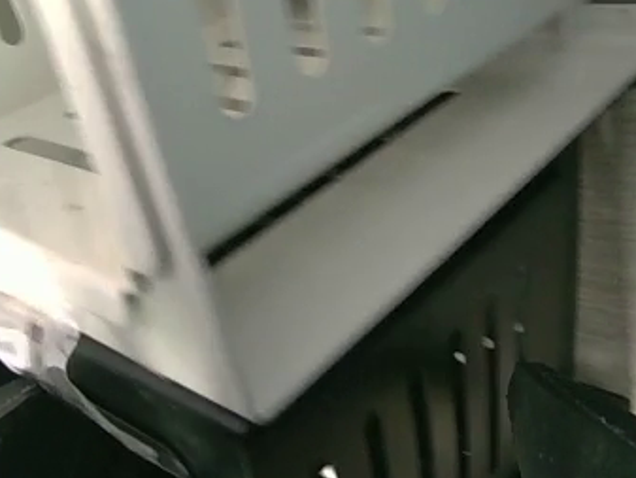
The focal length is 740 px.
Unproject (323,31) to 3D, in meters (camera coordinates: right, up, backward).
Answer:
(0.001, 0.027, -0.100)

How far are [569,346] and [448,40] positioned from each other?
10.9cm

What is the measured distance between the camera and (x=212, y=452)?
102mm

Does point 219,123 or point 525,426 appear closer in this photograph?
point 219,123

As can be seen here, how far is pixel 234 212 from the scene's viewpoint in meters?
0.09

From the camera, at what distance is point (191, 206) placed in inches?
3.28

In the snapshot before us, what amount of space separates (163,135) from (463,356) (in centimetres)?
8.7

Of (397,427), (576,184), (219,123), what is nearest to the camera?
(219,123)

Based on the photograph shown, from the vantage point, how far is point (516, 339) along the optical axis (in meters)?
0.16

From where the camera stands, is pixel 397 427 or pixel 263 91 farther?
pixel 397 427

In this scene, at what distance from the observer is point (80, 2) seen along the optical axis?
7.1 cm

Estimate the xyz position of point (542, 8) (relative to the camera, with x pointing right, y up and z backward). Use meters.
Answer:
(0.044, 0.045, -0.147)

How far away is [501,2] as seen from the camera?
13.4 cm

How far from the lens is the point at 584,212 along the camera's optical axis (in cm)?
19.1

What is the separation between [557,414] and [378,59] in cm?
6.3

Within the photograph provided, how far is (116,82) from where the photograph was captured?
74 millimetres

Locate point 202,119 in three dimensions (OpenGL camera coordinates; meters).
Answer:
(-0.013, 0.013, -0.084)

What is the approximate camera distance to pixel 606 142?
0.18 metres

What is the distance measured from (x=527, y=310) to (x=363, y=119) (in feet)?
0.26

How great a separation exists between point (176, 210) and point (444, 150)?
0.206ft

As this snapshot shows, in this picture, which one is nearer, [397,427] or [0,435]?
[0,435]

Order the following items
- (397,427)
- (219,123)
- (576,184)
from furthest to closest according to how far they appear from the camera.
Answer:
(576,184) > (397,427) > (219,123)
